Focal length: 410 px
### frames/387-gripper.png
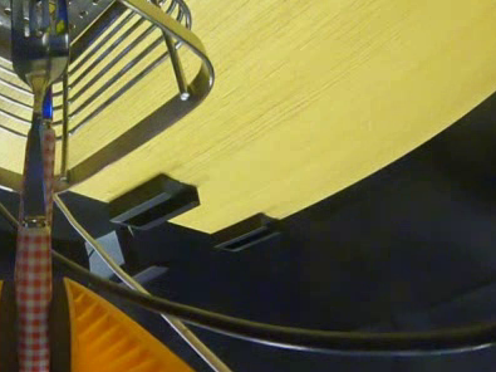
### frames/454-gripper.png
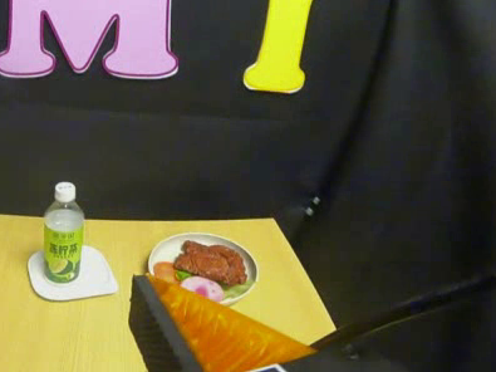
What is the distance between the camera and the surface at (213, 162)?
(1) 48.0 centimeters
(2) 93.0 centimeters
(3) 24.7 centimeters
2
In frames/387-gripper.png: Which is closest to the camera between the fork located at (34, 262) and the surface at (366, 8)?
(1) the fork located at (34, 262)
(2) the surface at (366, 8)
1
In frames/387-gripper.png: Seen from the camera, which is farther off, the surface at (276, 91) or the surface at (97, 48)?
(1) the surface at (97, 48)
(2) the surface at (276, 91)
2
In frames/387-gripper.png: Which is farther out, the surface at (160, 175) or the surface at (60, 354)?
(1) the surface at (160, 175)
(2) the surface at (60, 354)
1
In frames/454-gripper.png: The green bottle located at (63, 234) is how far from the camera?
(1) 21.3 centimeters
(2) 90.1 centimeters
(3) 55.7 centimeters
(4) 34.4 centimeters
3
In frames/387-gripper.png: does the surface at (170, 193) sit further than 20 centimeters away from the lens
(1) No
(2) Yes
2
